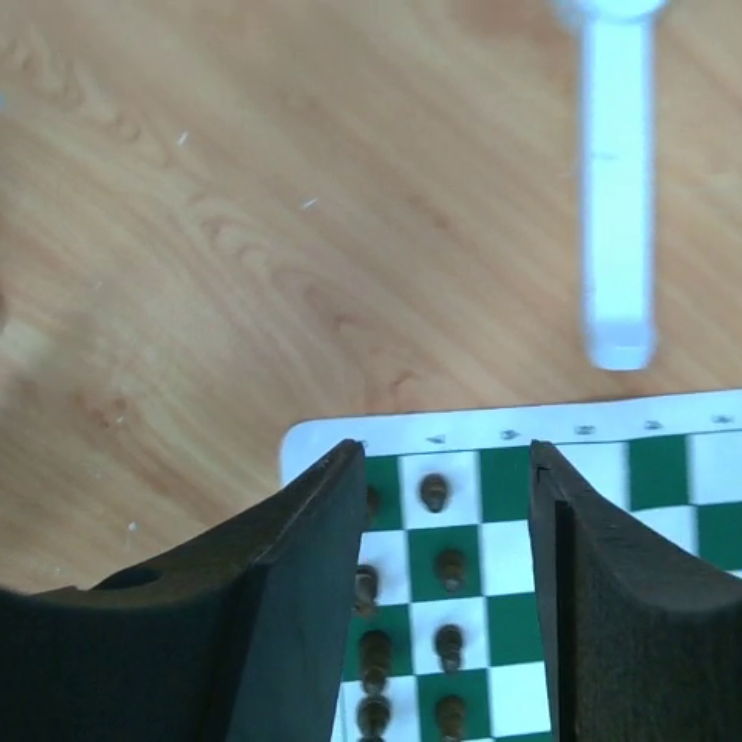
<question>Tell me the sideways offset of the dark pawn at (376, 645) relative to the end effector. No need to be exact.</question>
<answer>41 millimetres to the left, roughly.</answer>
<question>So how far away from us is the board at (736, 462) in this picture? No need to be exact.</question>
<answer>Roughly 344 millimetres from the viewpoint.</answer>
<question>What is the depth gap between the gripper fingertips and the dark pawn at (376, 645), along the approach direction only? No need to be exact.</question>
<answer>25 millimetres from the fingertips.</answer>
